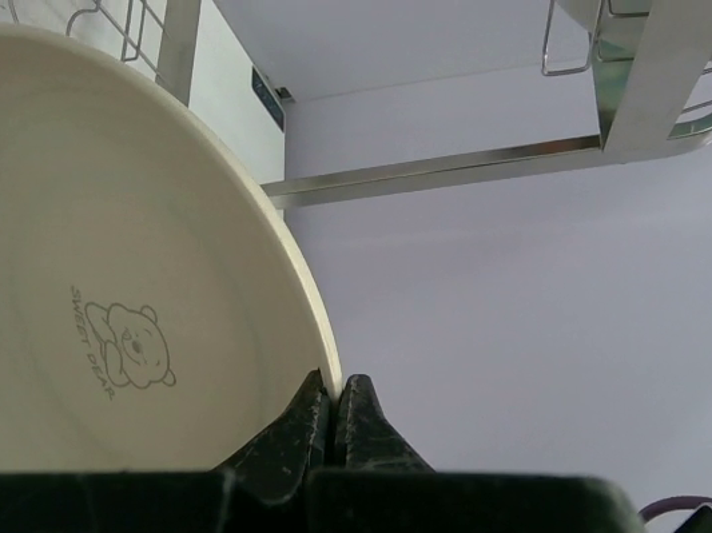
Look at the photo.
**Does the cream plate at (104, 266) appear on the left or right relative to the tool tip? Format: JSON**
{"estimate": "left"}

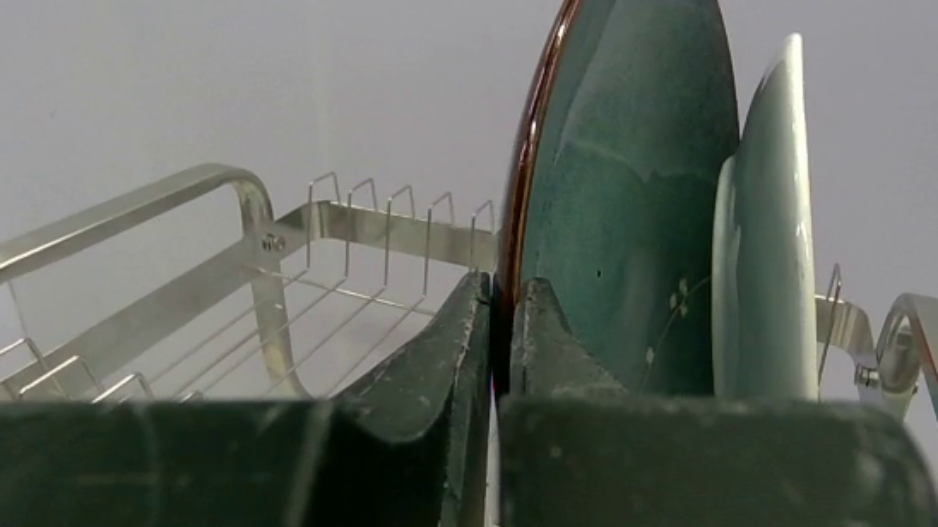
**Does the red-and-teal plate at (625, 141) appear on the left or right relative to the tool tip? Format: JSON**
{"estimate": "right"}

